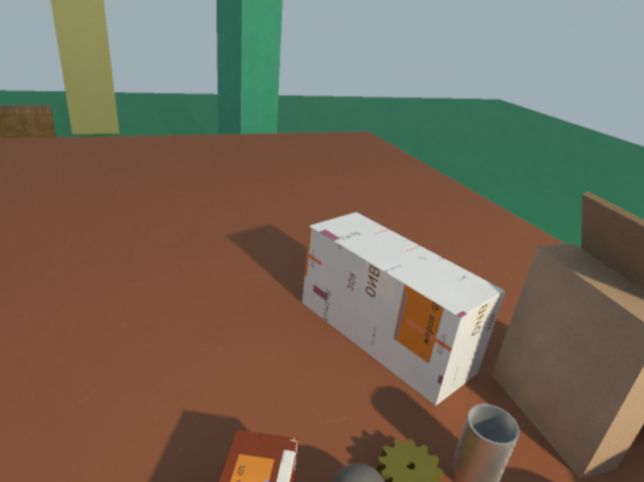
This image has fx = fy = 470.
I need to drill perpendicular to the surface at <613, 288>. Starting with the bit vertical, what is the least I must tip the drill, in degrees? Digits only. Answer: 0
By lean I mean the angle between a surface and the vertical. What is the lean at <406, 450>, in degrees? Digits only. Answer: 90
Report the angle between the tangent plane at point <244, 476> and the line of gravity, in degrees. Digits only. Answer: 90
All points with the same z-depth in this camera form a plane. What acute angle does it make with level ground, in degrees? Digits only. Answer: 62
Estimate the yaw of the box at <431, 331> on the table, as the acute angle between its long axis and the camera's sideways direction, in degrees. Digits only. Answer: 49
